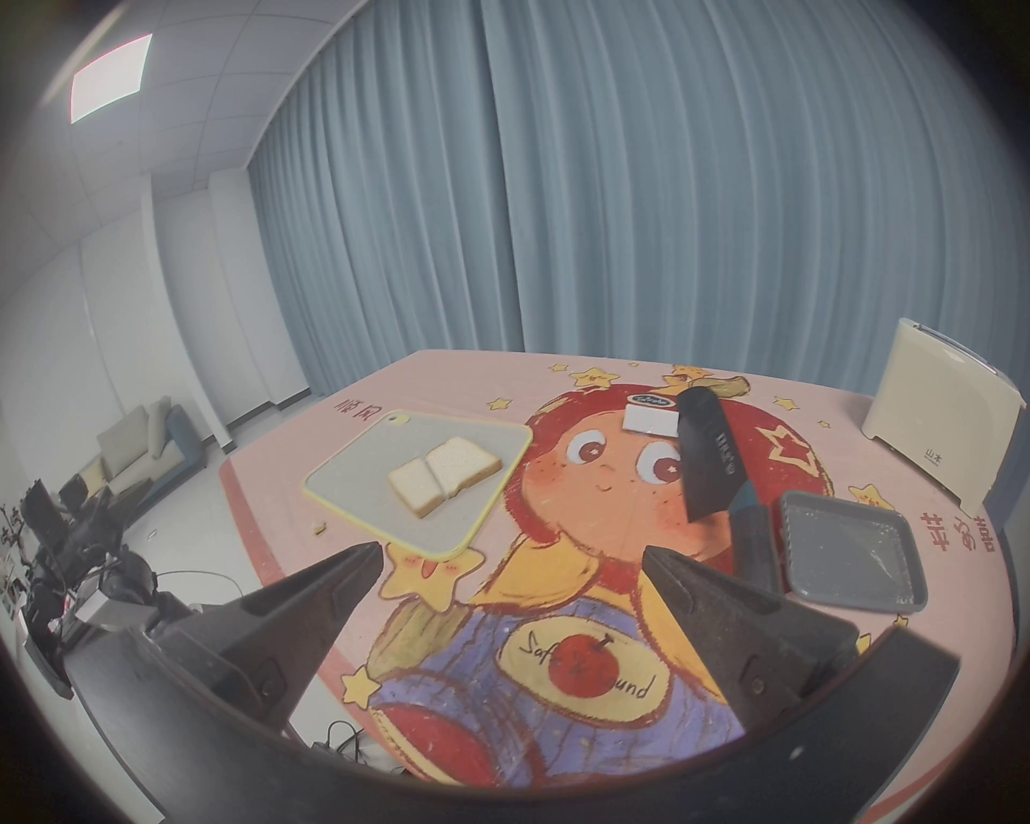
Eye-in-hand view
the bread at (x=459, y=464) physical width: 5.9 cm
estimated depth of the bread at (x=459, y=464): 28.4 cm
